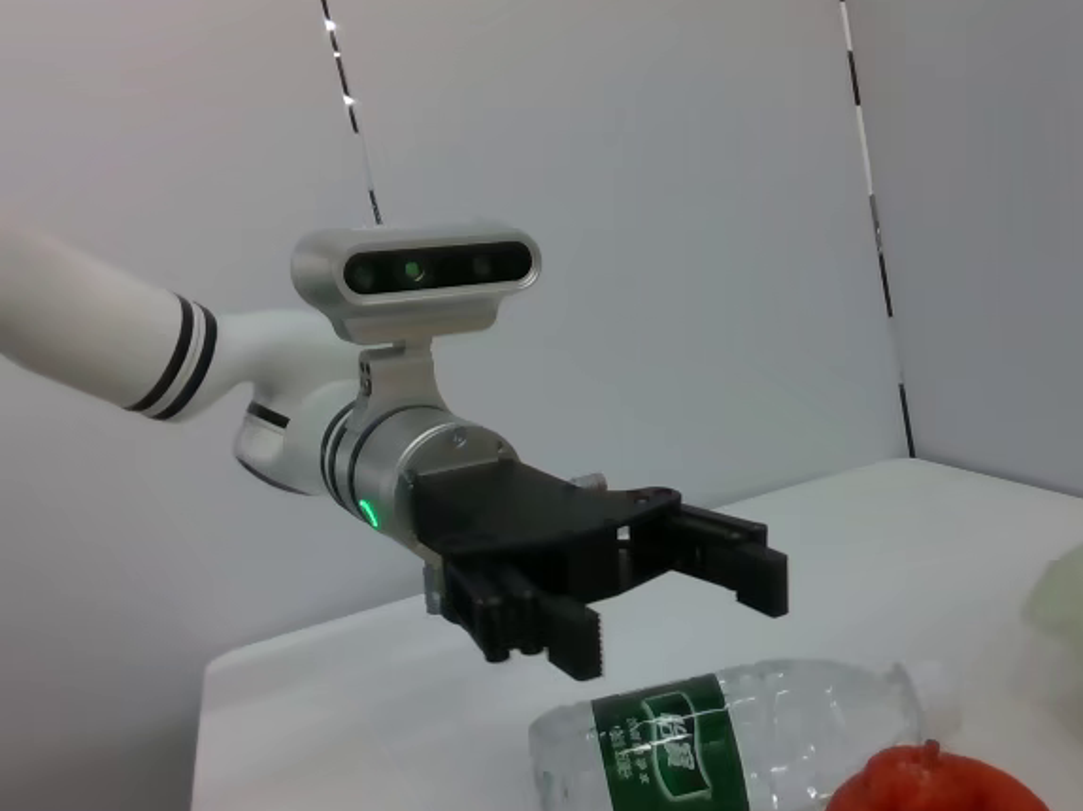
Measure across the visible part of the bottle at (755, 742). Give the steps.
Actual size ≈ 20.6 cm
Opposite edges: (538, 793), (953, 697)
Size in pixels = √((953 − 538)² + (793 − 697)²) = 426 px
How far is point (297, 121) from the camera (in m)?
0.81
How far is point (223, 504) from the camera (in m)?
0.85
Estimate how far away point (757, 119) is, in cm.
91.7
